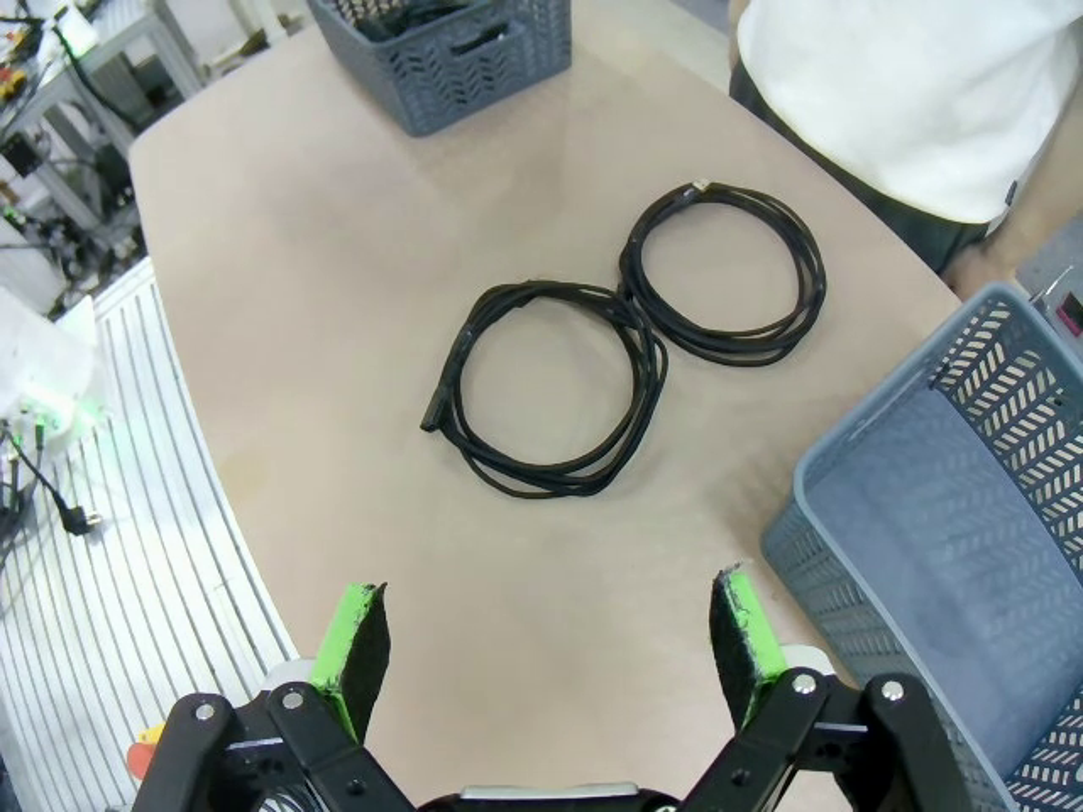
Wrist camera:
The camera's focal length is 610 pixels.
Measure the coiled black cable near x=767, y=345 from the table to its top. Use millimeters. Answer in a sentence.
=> It's 18 millimetres tall.
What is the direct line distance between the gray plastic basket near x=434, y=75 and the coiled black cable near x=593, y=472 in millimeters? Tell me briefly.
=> 397 millimetres
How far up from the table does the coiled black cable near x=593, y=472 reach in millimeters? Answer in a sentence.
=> It stands 29 millimetres high.
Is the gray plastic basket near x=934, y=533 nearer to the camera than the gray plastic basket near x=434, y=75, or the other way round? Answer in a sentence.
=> The gray plastic basket near x=934, y=533 is nearer the lens.
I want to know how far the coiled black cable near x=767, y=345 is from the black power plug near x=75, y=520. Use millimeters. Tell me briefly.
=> Estimated: 760 millimetres.
